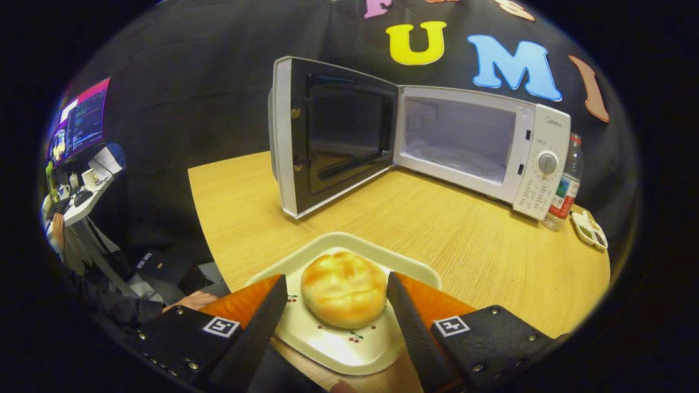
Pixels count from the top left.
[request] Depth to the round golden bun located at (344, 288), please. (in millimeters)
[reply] about 128mm
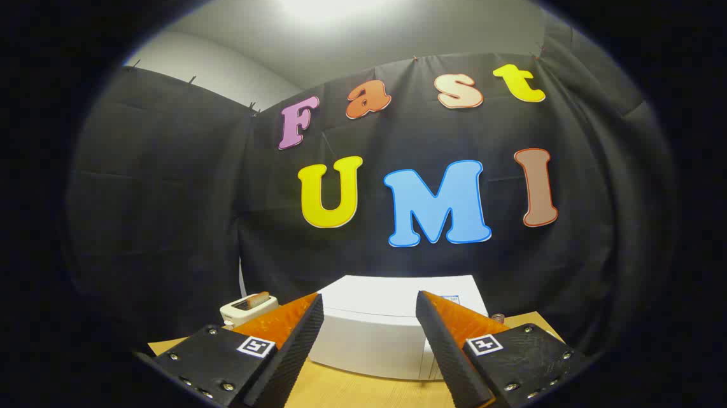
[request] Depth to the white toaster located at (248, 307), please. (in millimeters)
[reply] about 493mm
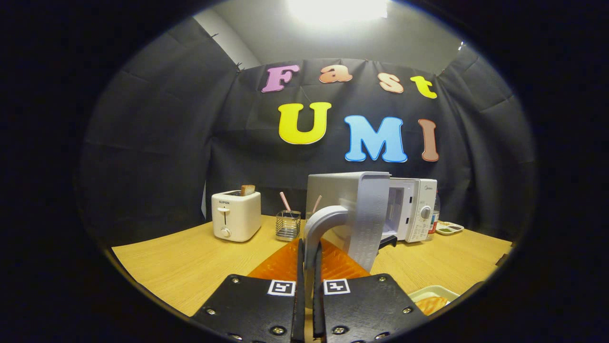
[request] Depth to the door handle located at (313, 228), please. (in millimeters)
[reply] about 120mm
